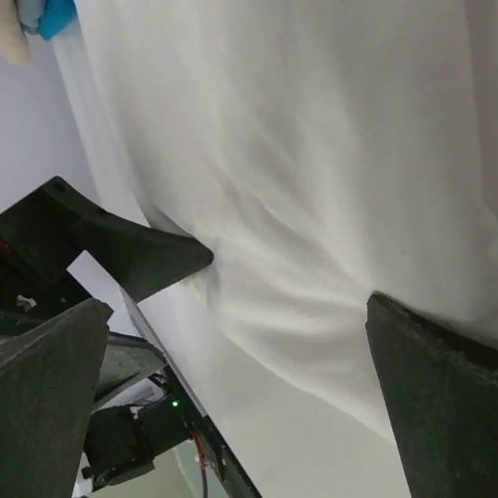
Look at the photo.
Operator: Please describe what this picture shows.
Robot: The picture shows a close view of white, creased fabric with dark gripper fingers around it and black robotic equipment at the lower left.
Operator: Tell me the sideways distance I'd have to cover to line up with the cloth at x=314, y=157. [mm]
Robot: right 24
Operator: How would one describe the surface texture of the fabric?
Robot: The fabric appears soft and plain, with gentle creases and folds running across it.
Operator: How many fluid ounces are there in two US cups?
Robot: 16 fluid ounces
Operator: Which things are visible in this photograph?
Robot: A white cloth, several dark gripper fingers, black robotic equipment with a small green light, and part of a blue item are visible.
